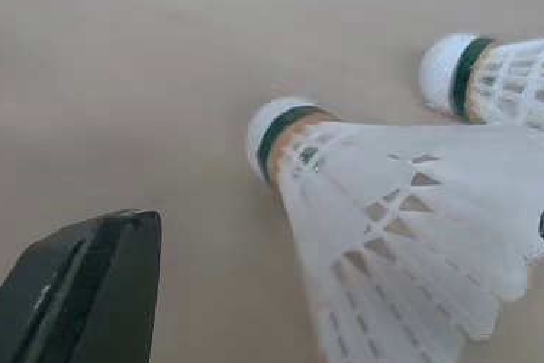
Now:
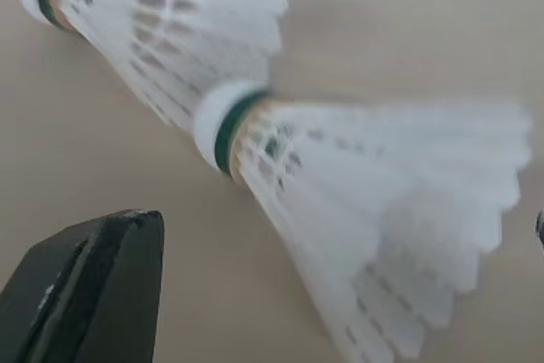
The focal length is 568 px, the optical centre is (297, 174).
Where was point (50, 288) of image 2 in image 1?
on the gripper
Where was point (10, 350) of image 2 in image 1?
on the gripper
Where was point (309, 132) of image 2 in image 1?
moved
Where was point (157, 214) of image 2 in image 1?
on the gripper
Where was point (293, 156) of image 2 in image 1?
moved
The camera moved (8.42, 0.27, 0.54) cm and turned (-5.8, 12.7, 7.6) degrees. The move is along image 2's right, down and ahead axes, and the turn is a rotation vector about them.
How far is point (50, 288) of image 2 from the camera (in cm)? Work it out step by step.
Same point in image 1: it moves with the camera, so can't triangulate
Depth by eye ≈ 6.5 cm
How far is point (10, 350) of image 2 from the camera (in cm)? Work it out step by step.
Same point in image 1: it moves with the camera, so can't triangulate
Depth by eye ≈ 5.8 cm
